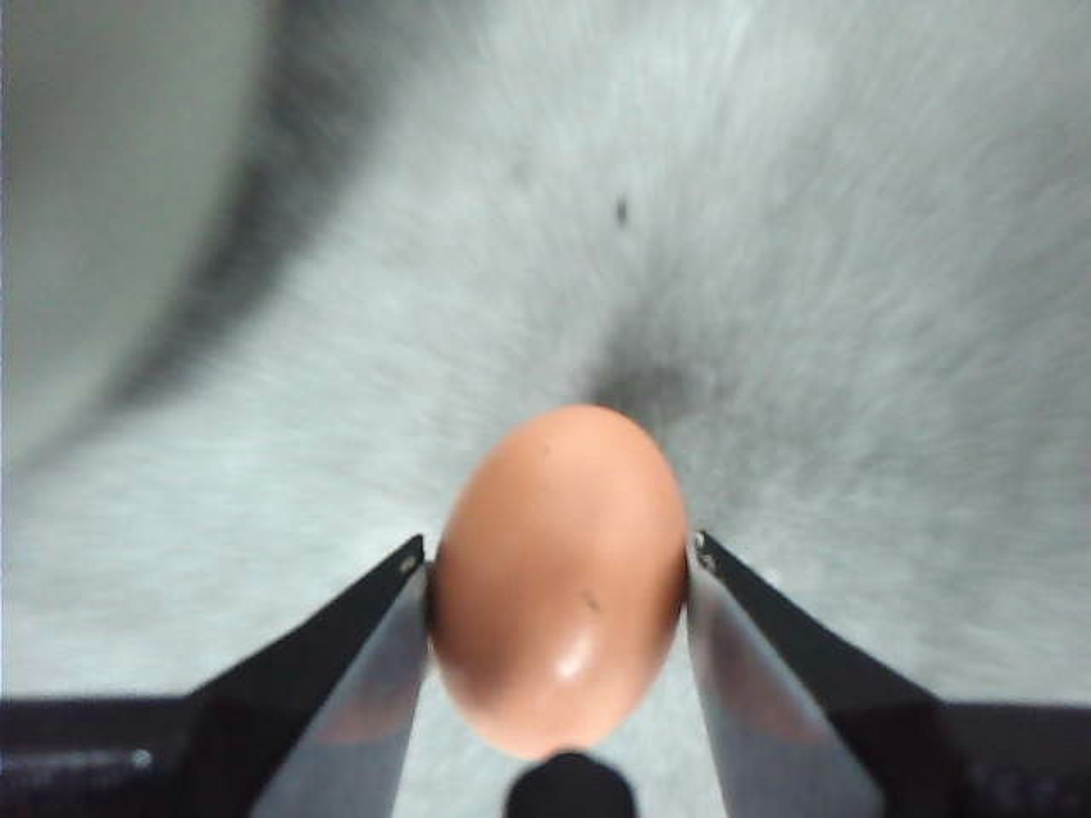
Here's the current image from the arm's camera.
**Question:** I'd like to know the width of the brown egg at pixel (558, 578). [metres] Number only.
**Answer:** 0.038

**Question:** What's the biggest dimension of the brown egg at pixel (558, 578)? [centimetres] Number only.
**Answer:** 5.5

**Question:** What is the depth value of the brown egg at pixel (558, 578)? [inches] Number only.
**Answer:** 4.3

